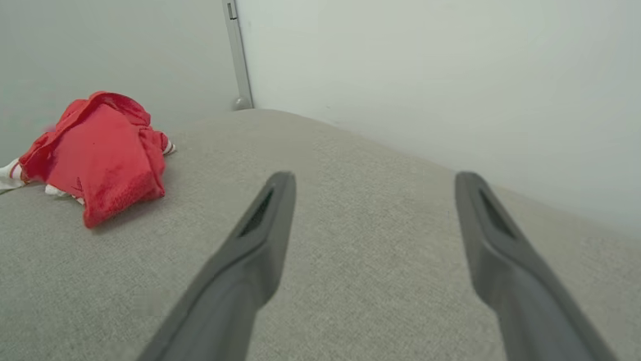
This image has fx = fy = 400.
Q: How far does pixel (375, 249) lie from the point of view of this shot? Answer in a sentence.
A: The scene depth at pixel (375, 249) is 0.333m.
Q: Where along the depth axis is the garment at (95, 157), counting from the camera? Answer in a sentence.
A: The camera sees the garment at (95, 157) at a depth of 0.397m.
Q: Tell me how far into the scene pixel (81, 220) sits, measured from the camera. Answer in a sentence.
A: In this image, the depth of pixel (81, 220) is roughly 0.414m.
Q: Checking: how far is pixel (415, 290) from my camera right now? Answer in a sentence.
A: The range from the camera to pixel (415, 290) is 0.294m.
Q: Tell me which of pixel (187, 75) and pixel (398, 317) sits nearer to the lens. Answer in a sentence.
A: Looking at pixel (187, 75) and pixel (398, 317), what sits nearer the lens is pixel (398, 317).
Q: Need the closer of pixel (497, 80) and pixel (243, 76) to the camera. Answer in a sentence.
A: Between pixel (497, 80) and pixel (243, 76), the lens is nearest to pixel (497, 80).
